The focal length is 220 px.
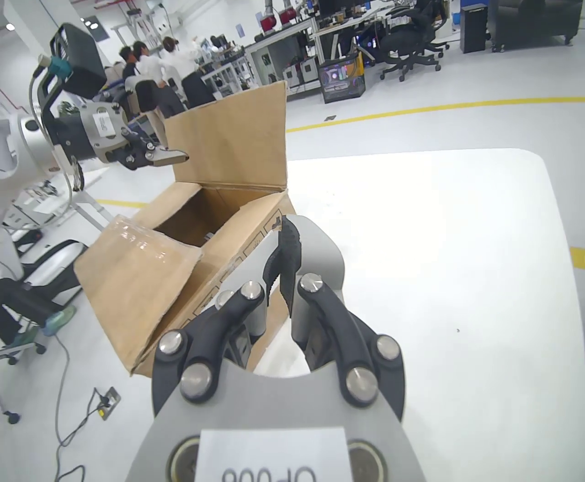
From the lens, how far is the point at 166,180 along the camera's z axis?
292.9 centimetres

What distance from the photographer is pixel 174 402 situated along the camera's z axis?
54 mm

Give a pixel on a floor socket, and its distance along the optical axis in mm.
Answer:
[110, 395], 1033 mm

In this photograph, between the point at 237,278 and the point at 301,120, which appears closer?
the point at 237,278

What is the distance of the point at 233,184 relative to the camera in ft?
1.100

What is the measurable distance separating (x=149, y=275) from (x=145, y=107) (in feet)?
0.897

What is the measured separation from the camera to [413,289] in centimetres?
28.8

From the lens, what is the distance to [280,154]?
0.851ft

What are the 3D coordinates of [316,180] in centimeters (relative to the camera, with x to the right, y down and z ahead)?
(8.5, -13.7, 55.5)

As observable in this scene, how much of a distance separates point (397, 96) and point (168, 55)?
10.287 feet

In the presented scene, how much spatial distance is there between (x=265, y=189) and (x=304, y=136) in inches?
88.85

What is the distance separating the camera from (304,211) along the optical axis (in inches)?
19.21

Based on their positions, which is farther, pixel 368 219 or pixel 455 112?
pixel 455 112

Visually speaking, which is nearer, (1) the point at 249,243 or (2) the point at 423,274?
(1) the point at 249,243

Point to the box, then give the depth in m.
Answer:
(136, 273), 0.258 m

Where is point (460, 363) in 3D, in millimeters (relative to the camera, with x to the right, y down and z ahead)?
(190, 137, 217)

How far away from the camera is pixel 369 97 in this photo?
2.423m

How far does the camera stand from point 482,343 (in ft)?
0.724

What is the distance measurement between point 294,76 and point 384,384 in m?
3.852
